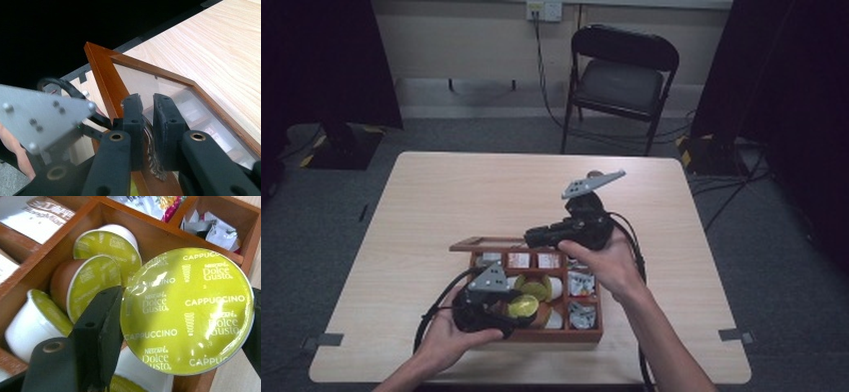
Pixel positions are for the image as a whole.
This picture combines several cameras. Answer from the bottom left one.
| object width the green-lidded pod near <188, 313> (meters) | 0.049 |
